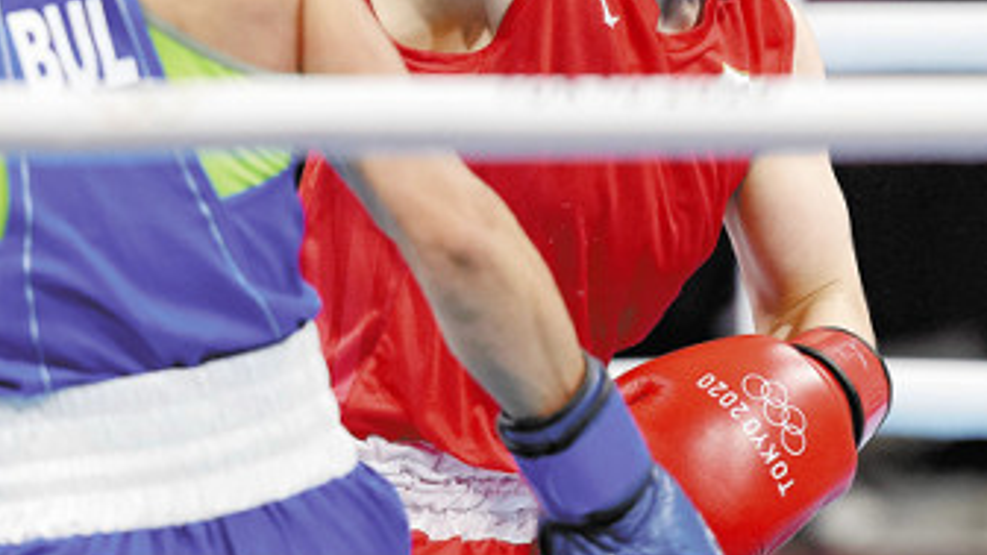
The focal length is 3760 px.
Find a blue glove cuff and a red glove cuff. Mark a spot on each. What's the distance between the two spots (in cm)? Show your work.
Blue glove cuff: at (583, 453), depth ≈ 244.4 cm
Red glove cuff: at (853, 374), depth ≈ 290.0 cm
Offset across the image ≈ 22.5 cm
Depth offset = 290.0 − 244.4 = 45.6 cm
Total distance = √(offset across the image² + depth offset²) = √(22.5² + 45.6²) = 50.8 cm
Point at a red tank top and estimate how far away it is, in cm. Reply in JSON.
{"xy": [556, 207], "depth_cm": 289.0}
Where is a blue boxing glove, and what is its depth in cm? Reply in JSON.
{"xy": [612, 527], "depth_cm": 247.3}
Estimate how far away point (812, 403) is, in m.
2.833
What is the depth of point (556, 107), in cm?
204.5
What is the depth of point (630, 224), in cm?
291.5
